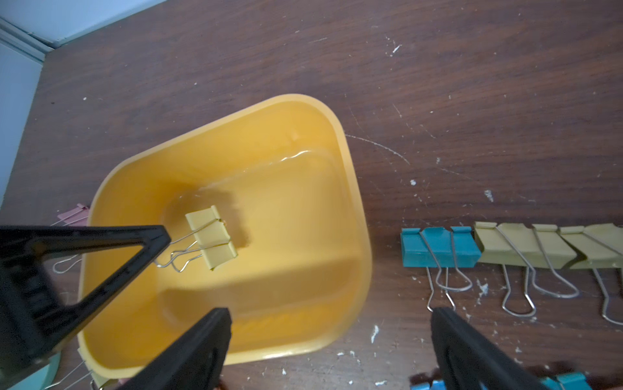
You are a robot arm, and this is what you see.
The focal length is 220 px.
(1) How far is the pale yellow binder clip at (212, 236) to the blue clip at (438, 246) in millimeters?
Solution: ~204 mm
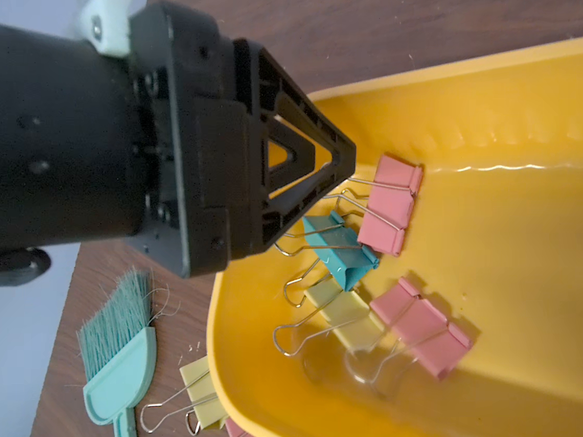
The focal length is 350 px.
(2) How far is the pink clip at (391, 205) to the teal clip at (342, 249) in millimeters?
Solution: ~39 mm
